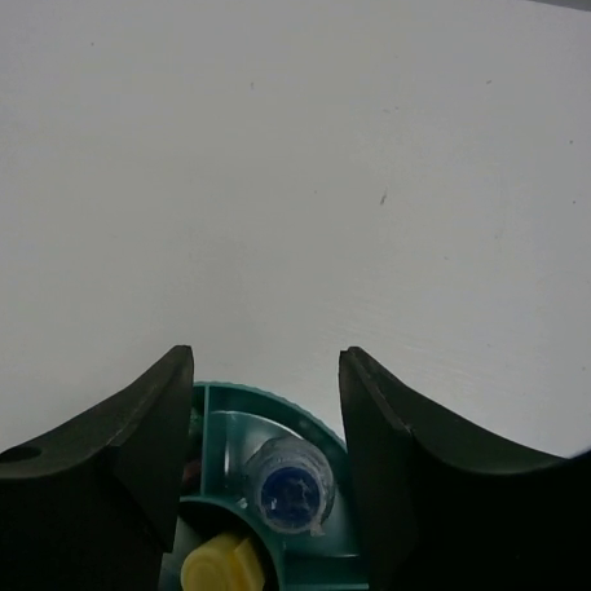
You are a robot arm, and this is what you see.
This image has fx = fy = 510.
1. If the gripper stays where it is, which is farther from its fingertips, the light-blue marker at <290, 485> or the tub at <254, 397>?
the tub
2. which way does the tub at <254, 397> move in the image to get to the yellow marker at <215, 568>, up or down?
down
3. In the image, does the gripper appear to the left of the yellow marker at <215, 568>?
no
